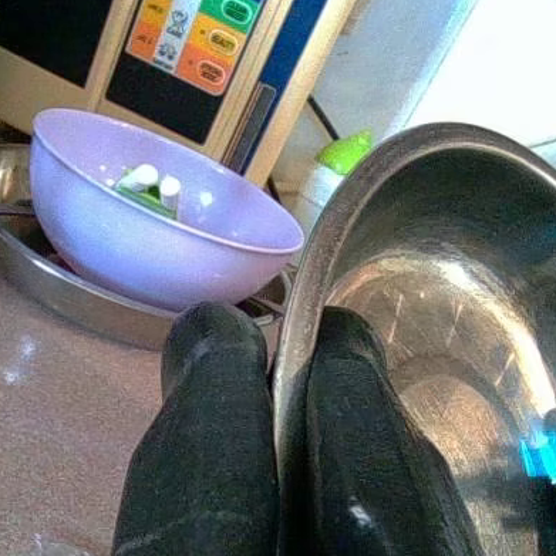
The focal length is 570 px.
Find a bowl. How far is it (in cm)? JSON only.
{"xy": [130, 245], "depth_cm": 23.0}
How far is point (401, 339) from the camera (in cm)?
14.9
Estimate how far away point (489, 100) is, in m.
0.498
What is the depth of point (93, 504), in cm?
17.6
